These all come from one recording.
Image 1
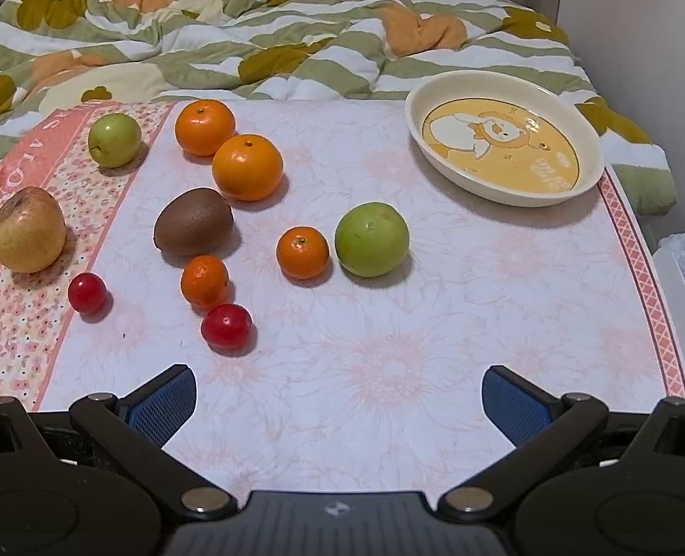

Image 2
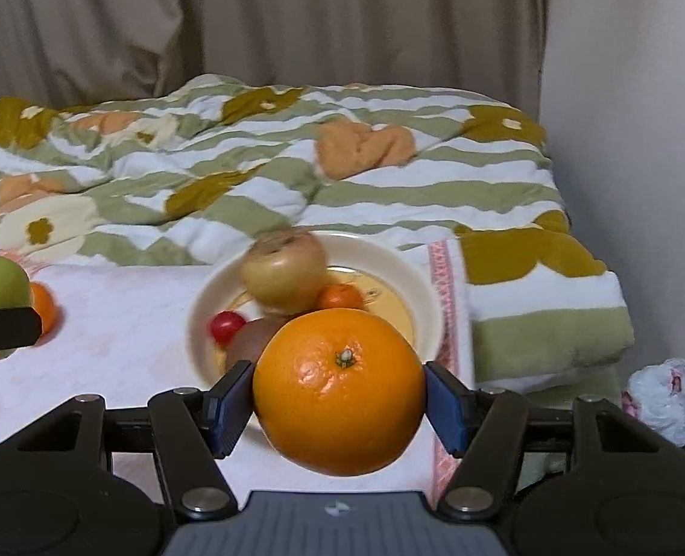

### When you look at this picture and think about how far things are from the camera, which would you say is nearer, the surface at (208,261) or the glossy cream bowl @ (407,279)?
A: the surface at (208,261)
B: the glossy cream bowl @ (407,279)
B

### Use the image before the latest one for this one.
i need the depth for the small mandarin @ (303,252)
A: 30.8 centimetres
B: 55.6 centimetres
A

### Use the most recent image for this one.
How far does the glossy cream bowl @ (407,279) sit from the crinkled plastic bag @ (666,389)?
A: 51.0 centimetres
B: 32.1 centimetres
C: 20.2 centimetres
A

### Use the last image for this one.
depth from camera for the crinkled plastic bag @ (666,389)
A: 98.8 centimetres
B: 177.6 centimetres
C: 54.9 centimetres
C

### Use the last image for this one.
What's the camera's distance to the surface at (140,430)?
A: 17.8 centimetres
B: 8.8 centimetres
B

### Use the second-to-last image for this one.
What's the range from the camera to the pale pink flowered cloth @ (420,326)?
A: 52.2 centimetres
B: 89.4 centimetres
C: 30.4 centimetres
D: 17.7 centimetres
C

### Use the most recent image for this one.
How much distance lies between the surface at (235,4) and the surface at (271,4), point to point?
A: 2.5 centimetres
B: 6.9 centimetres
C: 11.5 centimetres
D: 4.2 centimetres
C

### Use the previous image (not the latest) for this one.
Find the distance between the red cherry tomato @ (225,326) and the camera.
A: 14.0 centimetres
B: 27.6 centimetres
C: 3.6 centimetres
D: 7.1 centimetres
B

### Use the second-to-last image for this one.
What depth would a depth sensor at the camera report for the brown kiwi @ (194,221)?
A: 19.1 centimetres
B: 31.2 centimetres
B

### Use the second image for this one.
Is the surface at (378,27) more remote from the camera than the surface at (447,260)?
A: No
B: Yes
B

